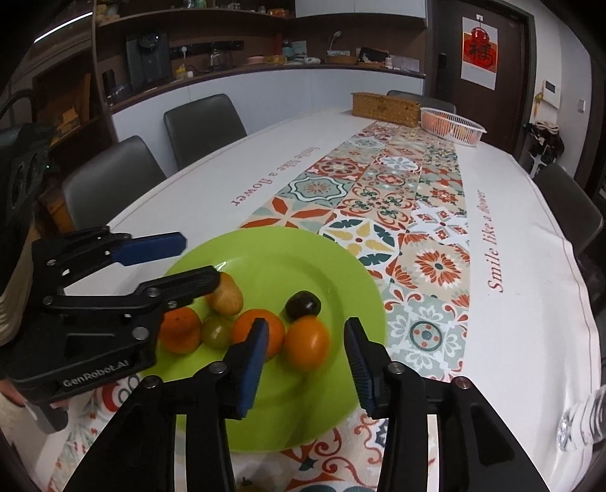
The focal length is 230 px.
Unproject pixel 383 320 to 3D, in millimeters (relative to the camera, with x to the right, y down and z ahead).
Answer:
(59, 46, 169)

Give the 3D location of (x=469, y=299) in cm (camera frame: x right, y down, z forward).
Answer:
(16.9, 4.1, 19.8)

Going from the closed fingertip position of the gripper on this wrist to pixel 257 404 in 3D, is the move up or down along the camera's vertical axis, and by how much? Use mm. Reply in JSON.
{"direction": "down", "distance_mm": 64}

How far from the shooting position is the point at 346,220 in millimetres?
293

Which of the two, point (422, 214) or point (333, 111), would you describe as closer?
point (422, 214)

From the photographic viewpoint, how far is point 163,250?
14.7 cm

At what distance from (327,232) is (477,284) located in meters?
0.190

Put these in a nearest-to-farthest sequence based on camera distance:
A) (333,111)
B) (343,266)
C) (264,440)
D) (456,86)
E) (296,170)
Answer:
(264,440)
(343,266)
(296,170)
(333,111)
(456,86)

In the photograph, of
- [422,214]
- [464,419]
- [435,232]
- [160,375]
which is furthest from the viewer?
[422,214]

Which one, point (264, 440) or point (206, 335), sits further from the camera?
point (206, 335)

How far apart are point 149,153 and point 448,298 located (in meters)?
0.921

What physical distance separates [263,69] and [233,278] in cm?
143.4

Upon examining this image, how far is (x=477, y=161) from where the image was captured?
482 mm

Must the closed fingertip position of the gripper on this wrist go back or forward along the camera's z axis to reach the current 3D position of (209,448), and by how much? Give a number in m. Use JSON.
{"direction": "back", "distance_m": 0.089}

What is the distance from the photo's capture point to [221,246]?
0.240 metres

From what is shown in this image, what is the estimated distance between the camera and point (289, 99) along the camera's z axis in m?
1.334

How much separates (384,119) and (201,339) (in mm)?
874

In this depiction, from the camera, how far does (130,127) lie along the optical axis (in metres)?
0.598

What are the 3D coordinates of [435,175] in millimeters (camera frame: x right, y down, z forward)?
(255, -169, 390)

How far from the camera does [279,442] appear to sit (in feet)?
0.366

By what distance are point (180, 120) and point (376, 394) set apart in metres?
1.066

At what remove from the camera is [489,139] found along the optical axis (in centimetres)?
138.2

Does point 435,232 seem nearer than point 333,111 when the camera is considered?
Yes

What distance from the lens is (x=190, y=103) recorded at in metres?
0.755

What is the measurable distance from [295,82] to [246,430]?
1.821m

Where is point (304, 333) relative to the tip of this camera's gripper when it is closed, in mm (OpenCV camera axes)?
(-3, 11, 16)

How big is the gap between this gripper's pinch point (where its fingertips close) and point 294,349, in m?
0.026
